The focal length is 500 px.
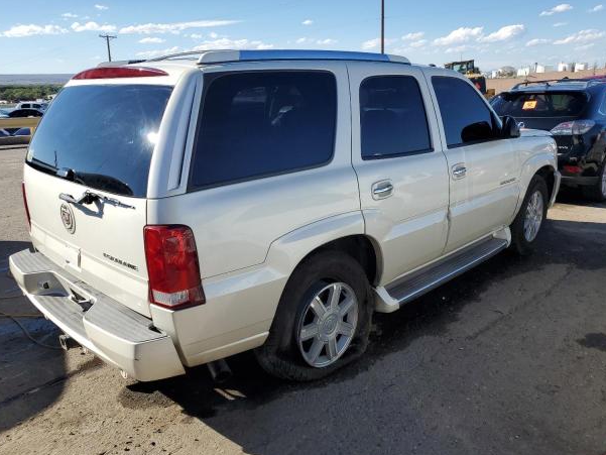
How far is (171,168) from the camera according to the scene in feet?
7.58

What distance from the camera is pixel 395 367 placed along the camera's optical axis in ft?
11.0

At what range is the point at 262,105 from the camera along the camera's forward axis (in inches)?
109

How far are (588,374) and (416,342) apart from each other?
43.3 inches

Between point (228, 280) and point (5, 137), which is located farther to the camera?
point (5, 137)

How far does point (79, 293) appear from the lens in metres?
2.91

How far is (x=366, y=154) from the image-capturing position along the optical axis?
10.6ft

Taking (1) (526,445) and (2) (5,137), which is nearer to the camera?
(1) (526,445)

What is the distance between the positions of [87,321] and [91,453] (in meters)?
0.71

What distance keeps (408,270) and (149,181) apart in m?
2.18

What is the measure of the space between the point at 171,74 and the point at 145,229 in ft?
2.68

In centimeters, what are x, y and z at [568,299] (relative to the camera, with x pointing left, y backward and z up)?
(-232, -441, -62)

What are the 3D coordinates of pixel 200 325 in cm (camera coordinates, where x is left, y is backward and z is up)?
(50, -243, -48)

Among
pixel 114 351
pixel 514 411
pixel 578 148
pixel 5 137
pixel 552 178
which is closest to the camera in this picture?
pixel 114 351

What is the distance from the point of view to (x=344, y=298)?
3.32m

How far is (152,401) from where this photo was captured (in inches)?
121

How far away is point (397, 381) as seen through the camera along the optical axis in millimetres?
3190

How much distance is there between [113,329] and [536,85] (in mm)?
8324

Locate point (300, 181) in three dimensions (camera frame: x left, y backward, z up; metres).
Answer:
(0.01, -2.79, 0.26)

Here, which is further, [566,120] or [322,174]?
[566,120]

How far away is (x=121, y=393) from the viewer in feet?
10.3

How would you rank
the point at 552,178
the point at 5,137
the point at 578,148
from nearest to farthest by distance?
the point at 552,178 → the point at 578,148 → the point at 5,137

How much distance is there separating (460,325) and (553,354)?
0.68m
